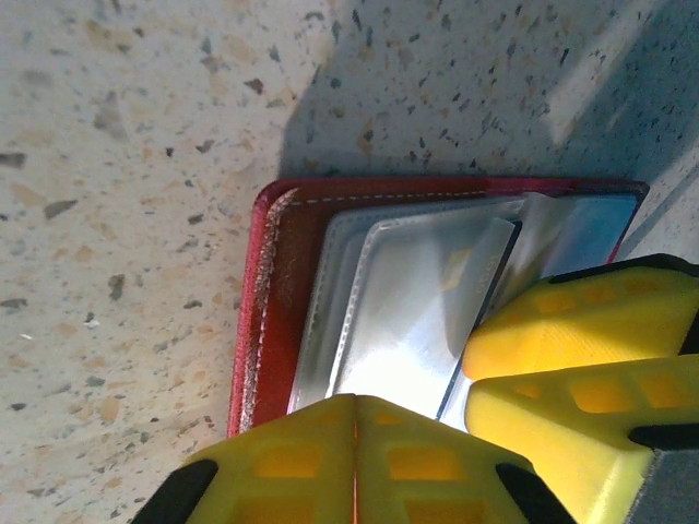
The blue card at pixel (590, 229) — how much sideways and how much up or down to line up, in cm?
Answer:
Right: 7.9 cm and up: 1.7 cm
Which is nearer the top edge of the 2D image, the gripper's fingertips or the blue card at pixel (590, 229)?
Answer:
The blue card at pixel (590, 229)
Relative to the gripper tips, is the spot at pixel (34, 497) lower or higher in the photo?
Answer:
Lower
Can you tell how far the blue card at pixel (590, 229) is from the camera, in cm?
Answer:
Approximately 14.3 cm
